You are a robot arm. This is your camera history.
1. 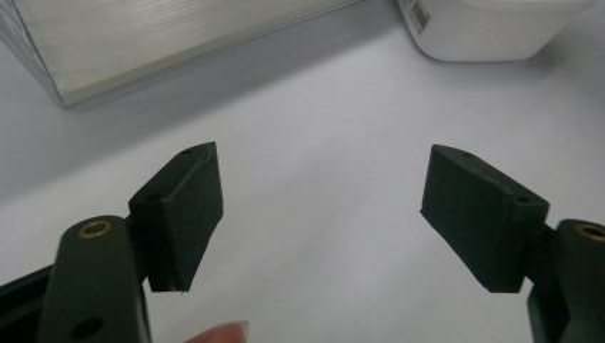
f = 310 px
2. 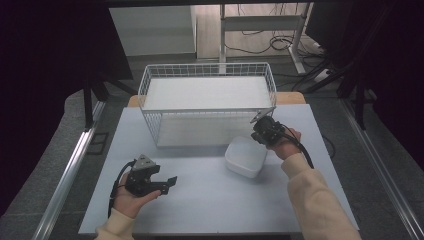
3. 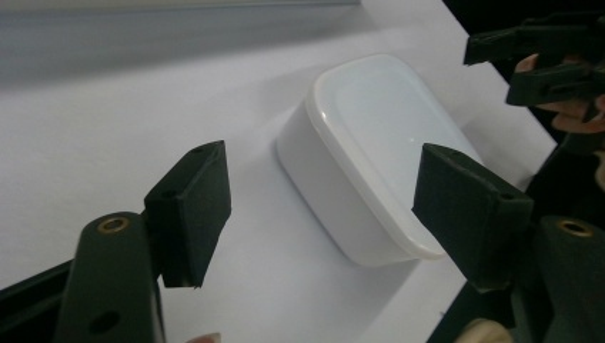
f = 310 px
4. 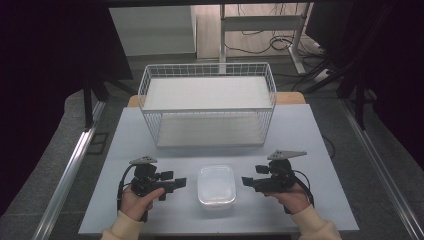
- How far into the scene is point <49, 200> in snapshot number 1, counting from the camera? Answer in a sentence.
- I'd estimate 0.169 m.
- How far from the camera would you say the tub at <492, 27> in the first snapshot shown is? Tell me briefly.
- 0.228 m, roughly.
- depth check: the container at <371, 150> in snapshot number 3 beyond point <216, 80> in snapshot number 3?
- no
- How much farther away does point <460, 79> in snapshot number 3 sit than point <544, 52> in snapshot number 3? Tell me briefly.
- 0.171 m, approximately.
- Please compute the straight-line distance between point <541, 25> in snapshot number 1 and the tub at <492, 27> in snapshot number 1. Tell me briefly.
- Best guess: 0.039 m.
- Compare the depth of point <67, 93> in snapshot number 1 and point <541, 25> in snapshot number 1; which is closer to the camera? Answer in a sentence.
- Point <67, 93> in snapshot number 1 is closer to the camera.
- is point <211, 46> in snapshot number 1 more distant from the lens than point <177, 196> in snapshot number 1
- yes
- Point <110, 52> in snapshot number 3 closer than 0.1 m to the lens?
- no
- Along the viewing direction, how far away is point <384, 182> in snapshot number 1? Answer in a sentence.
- Point <384, 182> in snapshot number 1 sits about 0.204 m away.
